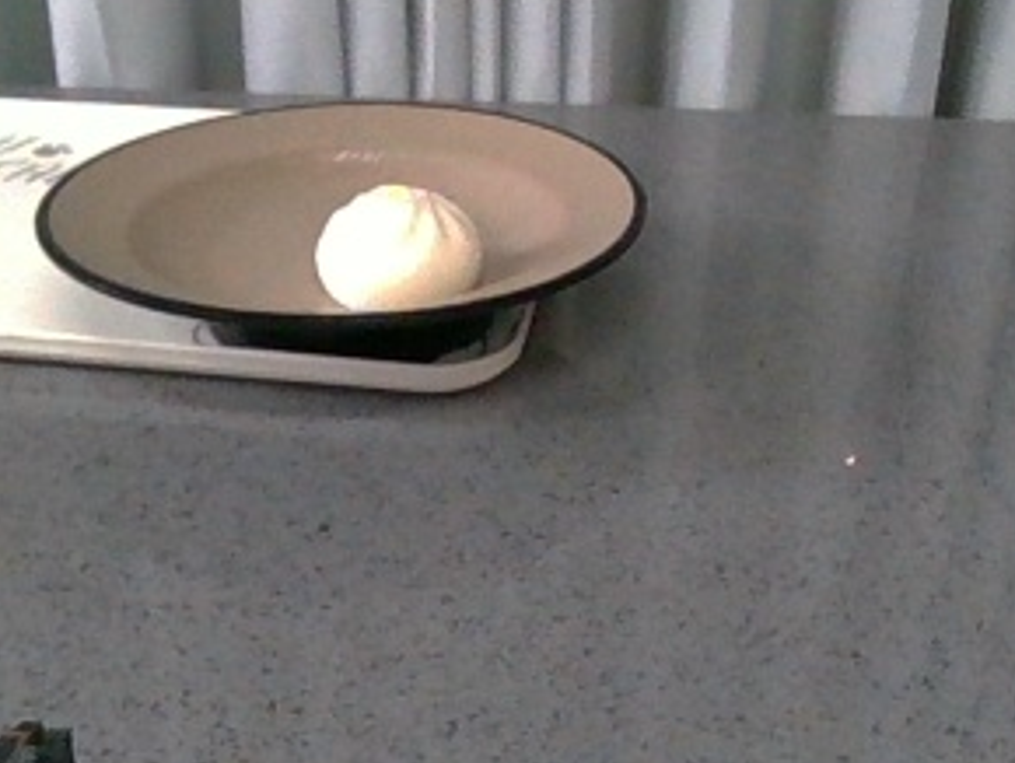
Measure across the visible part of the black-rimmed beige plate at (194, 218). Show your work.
Physical size ≈ 21.4 cm
Edges: (36, 217), (631, 238)
Size in pixels = √((631 − 36)² + (238 − 217)²) = 595 px
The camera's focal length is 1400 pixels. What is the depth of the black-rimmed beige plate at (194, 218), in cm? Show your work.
Distance from the camera = focal length × physical size / size in pixels = 1400 × 21.4 / 595 = 50.4 cm
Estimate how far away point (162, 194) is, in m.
0.561
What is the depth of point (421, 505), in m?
0.427
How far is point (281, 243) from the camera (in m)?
0.552
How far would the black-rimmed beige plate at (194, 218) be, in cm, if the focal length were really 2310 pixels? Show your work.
Distance from the camera = focal length × physical size / size in pixels = 2310 × 21.4 / 595 = 83.1 cm
